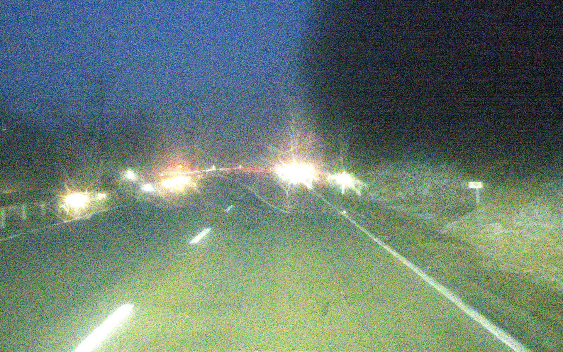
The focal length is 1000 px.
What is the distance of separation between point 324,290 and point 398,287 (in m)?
0.96

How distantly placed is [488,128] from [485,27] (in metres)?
3.68

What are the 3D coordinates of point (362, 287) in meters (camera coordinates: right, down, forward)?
(0.99, 1.37, 12.02)

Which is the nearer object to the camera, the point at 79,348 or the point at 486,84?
the point at 79,348

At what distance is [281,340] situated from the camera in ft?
28.0

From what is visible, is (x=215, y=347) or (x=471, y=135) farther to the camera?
(x=471, y=135)

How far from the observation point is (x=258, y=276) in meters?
13.0

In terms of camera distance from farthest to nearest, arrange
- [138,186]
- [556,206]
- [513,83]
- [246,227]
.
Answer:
[138,186] > [513,83] > [246,227] > [556,206]

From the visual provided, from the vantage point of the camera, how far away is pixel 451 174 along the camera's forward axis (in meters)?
34.9

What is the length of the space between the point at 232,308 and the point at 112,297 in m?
1.40

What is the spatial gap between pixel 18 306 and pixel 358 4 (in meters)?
39.8

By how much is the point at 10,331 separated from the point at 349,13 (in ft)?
131

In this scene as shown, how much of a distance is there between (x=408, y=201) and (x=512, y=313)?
22739 millimetres

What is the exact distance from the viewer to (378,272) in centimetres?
1385

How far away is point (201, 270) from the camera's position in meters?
13.7

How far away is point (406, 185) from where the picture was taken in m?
37.6

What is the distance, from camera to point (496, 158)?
31.6 m

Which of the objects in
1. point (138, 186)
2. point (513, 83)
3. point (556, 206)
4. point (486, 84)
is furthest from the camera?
point (138, 186)

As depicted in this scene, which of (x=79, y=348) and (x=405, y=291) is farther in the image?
(x=405, y=291)

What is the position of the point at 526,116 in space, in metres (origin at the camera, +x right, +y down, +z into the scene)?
(7.01, -1.57, 28.50)

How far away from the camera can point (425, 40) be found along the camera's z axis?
39.3 metres

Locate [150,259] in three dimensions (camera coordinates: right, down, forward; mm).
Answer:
(-1908, 1281, 14842)

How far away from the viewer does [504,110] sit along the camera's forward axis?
101 feet
